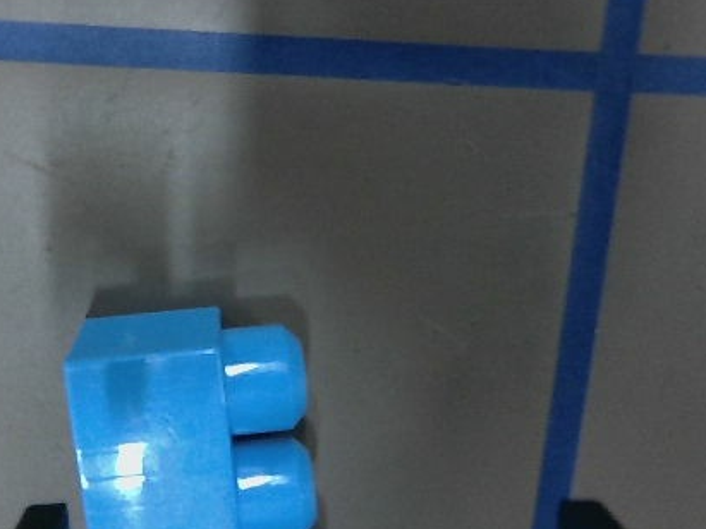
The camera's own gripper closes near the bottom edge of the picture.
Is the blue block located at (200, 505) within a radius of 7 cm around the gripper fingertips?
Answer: Yes
